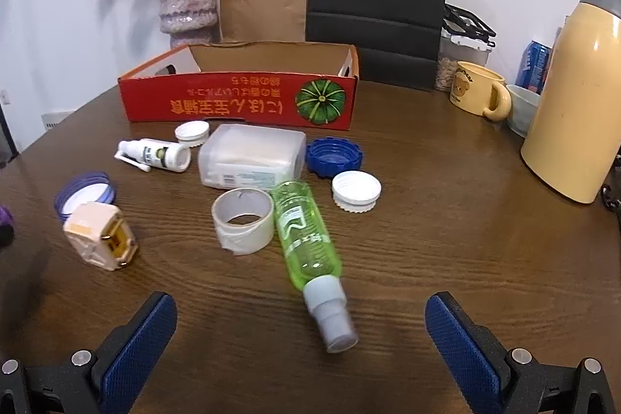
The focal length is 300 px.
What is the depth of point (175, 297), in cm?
17.8
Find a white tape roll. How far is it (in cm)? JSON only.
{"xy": [239, 238], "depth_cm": 19.9}
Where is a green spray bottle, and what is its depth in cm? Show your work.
Pixel: (312, 262)
Edge pixels: (290, 276), (337, 256)
Size in the image = √((337 - 290)² + (276 - 256)²) = 51 px
True size ≈ 3.1 cm
Depth = focal length × true size / size in the image = 300 × 3.1 / 51 = 18.2 cm
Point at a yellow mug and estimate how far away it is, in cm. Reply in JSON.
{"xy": [475, 84], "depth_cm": 41.3}
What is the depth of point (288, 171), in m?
0.232
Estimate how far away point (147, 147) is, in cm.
27.3
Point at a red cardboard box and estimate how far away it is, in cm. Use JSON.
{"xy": [302, 84], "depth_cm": 32.2}
